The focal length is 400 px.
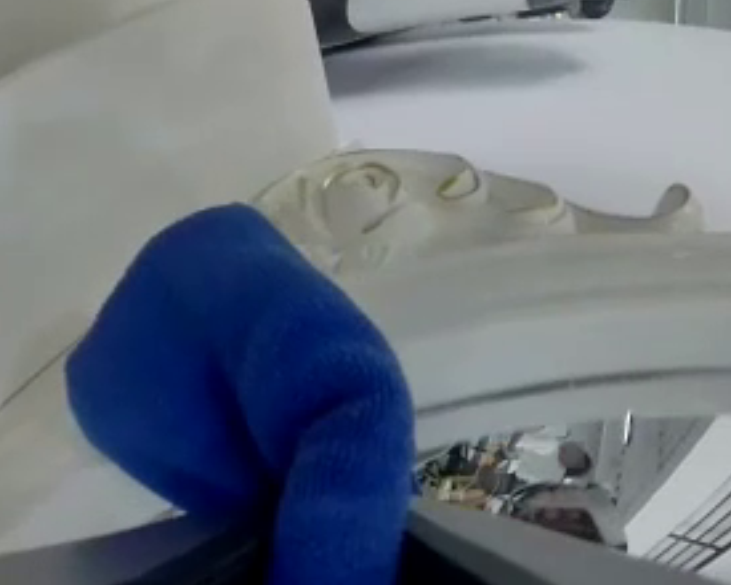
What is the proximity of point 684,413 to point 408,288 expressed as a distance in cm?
12.6

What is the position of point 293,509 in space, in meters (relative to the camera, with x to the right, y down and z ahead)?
(-0.015, 0.046, 0.078)

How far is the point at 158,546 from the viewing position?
69 millimetres

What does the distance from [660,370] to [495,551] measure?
0.343 feet

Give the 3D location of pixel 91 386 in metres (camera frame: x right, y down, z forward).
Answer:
(-0.079, 0.027, 0.100)

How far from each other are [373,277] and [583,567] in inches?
4.38

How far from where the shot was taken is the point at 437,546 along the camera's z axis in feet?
0.243

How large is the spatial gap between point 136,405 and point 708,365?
7.59 inches

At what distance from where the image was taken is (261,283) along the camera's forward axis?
97mm

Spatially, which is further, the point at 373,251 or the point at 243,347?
the point at 373,251

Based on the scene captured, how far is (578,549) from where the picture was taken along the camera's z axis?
69mm

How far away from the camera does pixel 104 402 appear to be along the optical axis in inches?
3.88

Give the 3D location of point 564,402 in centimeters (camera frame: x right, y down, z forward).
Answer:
(7.5, 4.1, 14.0)

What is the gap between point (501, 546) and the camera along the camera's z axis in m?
0.073

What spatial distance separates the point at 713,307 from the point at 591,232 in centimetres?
6.7

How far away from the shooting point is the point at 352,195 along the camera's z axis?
0.200m

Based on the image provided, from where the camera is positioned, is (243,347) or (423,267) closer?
(243,347)

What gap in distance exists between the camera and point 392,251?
18.3 cm

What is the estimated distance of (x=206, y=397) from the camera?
9.5cm

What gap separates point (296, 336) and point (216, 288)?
0.082 ft
